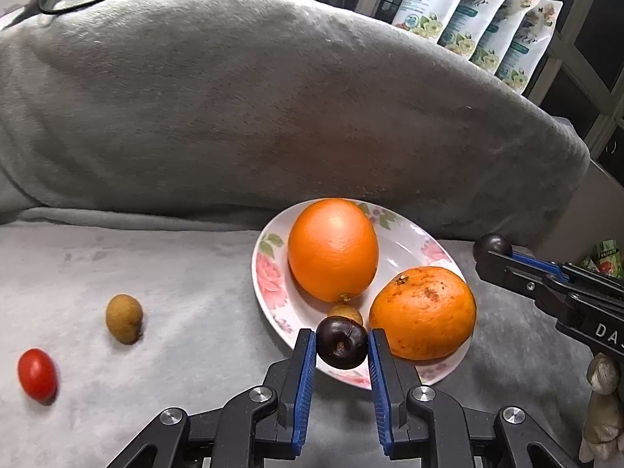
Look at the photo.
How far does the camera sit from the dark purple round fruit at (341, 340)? Its depth is about 11.9cm.
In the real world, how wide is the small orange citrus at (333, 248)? 6.3cm
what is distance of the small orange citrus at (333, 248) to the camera Its depth is about 19.0cm.
